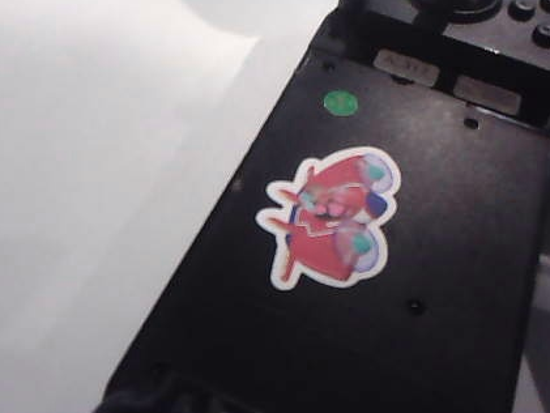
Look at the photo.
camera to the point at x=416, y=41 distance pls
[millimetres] About 183 mm.
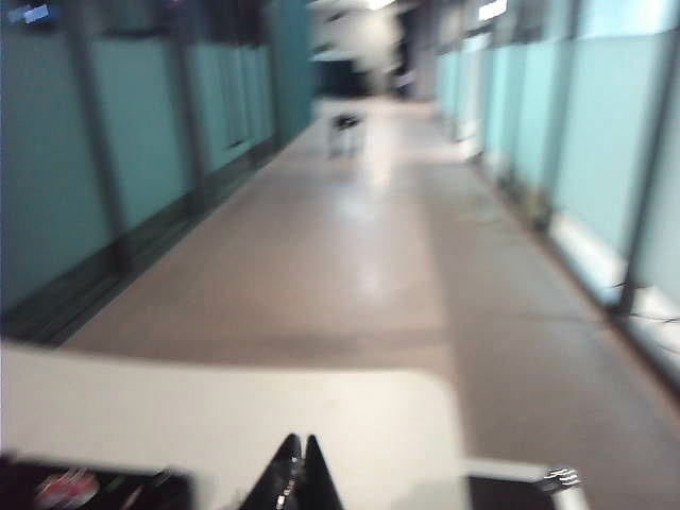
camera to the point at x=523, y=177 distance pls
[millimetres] About 3408 mm.
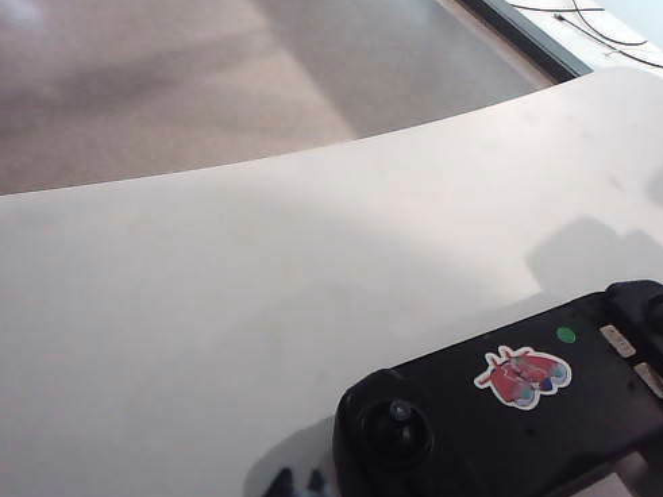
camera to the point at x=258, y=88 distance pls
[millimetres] About 1643 mm.
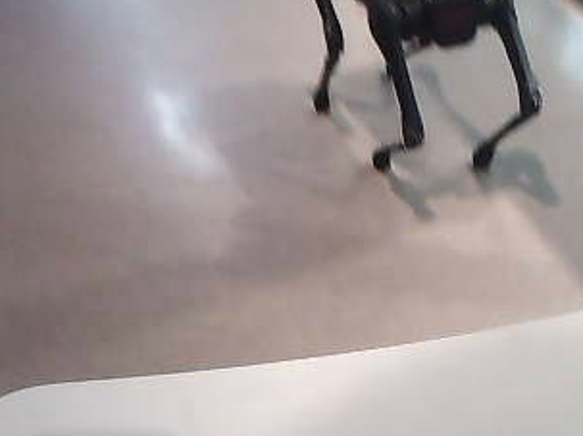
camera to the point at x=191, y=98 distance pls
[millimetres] About 2488 mm.
